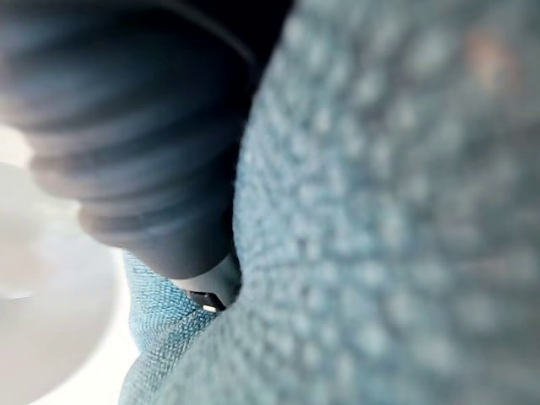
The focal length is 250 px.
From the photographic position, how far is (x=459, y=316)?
3.5 centimetres

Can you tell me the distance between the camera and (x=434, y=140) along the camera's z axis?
3.9 cm

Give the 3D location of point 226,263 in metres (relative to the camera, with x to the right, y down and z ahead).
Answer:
(-0.012, 0.016, 0.080)

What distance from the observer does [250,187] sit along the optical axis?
6.3 cm

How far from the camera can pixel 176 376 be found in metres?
0.072

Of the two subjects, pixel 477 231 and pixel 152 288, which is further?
pixel 152 288

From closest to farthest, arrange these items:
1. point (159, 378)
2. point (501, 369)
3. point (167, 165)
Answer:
1. point (501, 369)
2. point (167, 165)
3. point (159, 378)

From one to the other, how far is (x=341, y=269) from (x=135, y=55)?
0.164ft

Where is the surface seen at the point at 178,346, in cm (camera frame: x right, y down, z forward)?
(-2.8, 4.4, 8.5)

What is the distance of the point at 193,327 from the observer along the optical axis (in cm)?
8.7

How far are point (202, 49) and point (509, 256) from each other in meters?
0.056

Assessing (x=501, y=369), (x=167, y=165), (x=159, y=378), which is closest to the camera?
(x=501, y=369)

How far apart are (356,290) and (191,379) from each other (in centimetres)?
5.0

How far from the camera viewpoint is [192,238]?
0.069 m

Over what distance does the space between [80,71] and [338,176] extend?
4.5 centimetres

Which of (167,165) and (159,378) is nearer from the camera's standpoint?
(167,165)

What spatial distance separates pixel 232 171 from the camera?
6.6cm

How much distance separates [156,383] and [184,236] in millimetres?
52

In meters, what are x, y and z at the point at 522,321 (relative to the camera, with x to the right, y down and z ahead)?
(0.034, 0.014, 0.033)

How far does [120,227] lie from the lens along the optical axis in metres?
0.063

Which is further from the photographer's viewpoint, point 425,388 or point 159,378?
point 159,378

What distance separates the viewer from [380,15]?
0.125 ft
